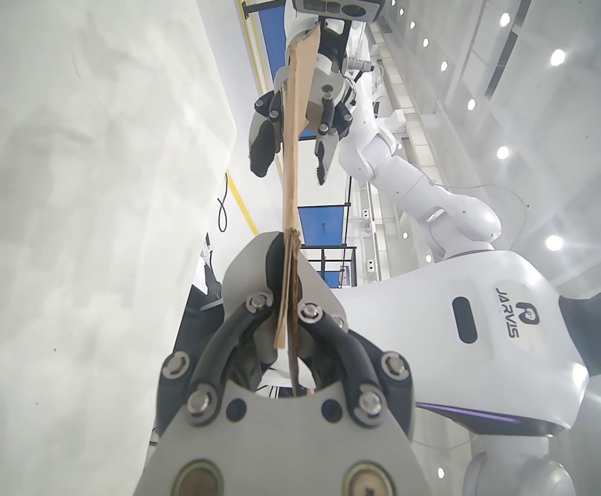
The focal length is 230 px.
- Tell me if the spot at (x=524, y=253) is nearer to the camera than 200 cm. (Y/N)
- N
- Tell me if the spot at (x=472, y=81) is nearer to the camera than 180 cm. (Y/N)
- N
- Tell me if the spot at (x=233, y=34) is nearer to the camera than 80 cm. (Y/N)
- N
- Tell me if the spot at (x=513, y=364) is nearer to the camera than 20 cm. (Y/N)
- N
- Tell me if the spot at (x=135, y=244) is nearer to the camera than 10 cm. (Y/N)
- N
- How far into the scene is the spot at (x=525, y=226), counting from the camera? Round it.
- 324 cm
